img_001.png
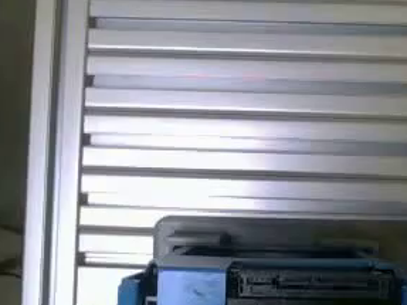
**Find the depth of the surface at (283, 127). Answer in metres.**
0.371

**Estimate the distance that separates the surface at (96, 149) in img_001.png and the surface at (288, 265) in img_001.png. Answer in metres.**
0.195

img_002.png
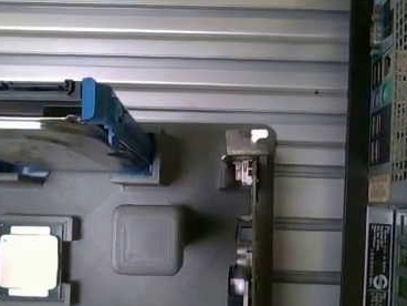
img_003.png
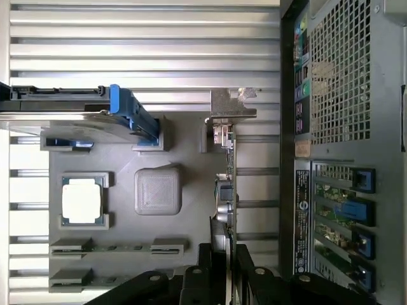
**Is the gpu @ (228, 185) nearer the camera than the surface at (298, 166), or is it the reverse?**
gpu @ (228, 185)

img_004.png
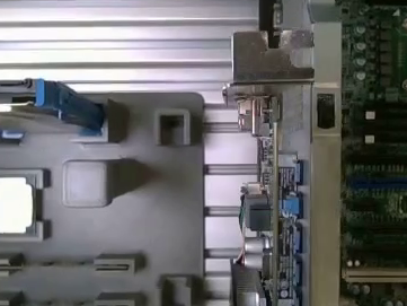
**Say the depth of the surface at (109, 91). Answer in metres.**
0.422

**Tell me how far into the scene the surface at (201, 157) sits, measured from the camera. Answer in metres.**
0.415

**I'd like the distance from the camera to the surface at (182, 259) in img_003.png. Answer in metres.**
0.289

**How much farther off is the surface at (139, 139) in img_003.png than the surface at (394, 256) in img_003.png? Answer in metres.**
0.114

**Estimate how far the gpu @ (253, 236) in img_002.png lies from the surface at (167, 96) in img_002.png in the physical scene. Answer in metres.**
0.142

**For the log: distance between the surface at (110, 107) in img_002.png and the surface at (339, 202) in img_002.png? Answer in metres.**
0.207

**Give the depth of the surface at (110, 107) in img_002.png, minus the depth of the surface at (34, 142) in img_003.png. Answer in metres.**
-0.119

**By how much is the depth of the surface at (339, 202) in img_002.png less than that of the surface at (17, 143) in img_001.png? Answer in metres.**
0.944

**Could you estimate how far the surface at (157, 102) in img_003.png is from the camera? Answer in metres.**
0.300

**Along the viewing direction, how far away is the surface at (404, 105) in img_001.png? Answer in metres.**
0.362

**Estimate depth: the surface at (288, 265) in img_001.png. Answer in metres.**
0.231

